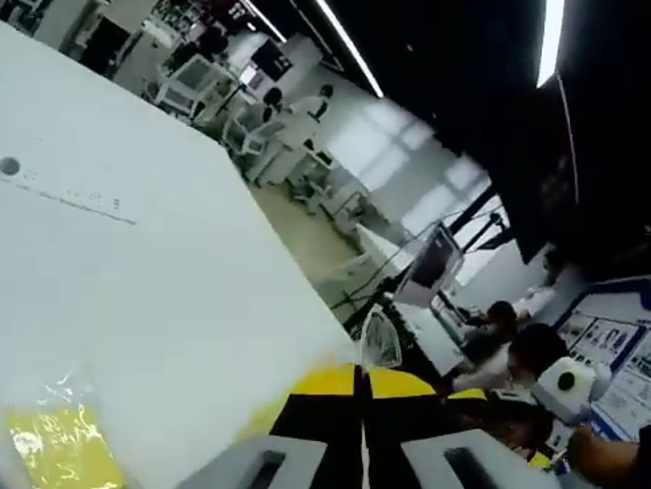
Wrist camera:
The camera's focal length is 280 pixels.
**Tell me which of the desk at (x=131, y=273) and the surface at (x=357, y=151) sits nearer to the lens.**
the desk at (x=131, y=273)

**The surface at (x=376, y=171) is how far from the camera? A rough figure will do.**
4.9 meters

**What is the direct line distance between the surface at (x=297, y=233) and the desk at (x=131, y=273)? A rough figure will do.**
3.1 meters

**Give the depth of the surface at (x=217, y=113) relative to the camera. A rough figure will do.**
3.2 meters

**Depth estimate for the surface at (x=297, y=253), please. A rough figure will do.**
3.0 meters

